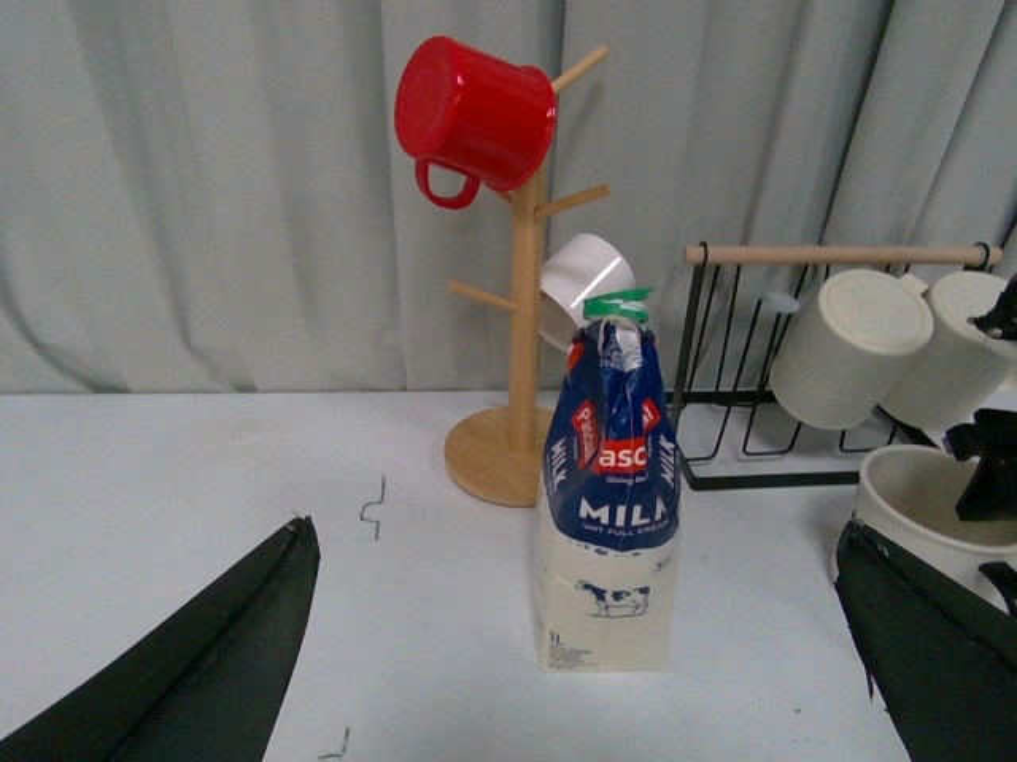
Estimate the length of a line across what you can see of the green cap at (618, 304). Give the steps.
Physical span ≈ 2.8 cm
Edge pixels: (583, 304), (644, 304)
Apparent span = 644 − 583 = 61 px
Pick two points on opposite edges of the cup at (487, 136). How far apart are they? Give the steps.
Physical span ≈ 9.0 cm
Edge pixels: (396, 105), (543, 156)
Apparent span = √((543 − 396)² + (156 − 105)²) = 156 px
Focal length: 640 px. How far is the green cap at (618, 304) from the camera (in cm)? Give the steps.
Distance from the camera = focal length × physical span / apparent span = 640 × 2.8 / 61 = 29.4 cm
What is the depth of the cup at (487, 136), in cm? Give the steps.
Distance from the camera = focal length × physical span / apparent span = 640 × 9.0 / 156 = 36.9 cm
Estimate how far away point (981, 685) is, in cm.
7.3
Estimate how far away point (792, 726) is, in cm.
33.7
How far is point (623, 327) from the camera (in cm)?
27.8
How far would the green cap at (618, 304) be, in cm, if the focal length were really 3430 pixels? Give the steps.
Distance from the camera = focal length × physical span / apparent span = 3430 × 2.8 / 61 = 157.4 cm
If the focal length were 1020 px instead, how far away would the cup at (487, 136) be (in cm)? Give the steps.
Distance from the camera = focal length × physical span / apparent span = 1020 × 9.0 / 156 = 58.8 cm
